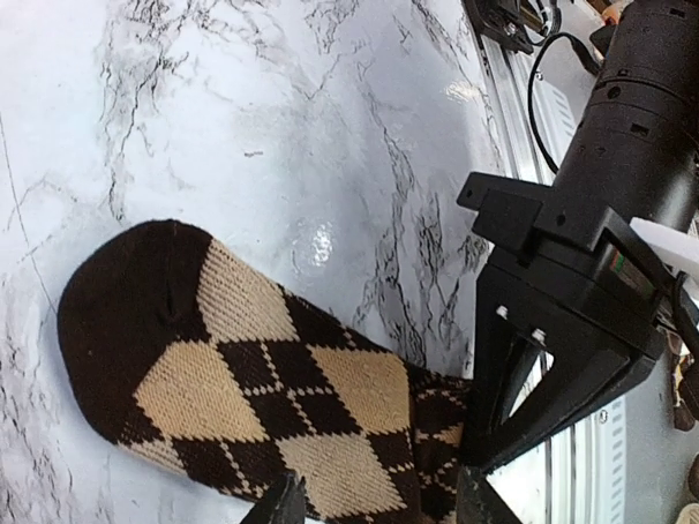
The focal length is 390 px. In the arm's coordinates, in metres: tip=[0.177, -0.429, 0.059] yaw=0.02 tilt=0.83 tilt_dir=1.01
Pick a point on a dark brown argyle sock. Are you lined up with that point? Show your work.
Dark brown argyle sock: pixel (205, 369)
Spot straight below the gripper: (321, 460)
Gap right in the image ≈ -0.040 m
Gap up in the image ≈ 0.032 m
Image right, in the arm's axes = (cos(yaw), sin(yaw)) = (cos(0.02), sin(0.02)) = (1.000, 0.020)
Image up, in the arm's axes = (-sin(yaw), cos(yaw)) = (-0.020, 1.000)
Move = gap right × image right + gap up × image up = -0.040 × (1.000, 0.020) + 0.032 × (-0.020, 1.000) = (-0.041, 0.031) m
New position = tip + move = (0.177, -0.429) + (-0.041, 0.031) = (0.136, -0.398) m
Length of the move = √((-0.041)² + 0.031²) = 0.051 m
Lined up (within 0.02 m)? 0.051 ≥ 0.02, so no
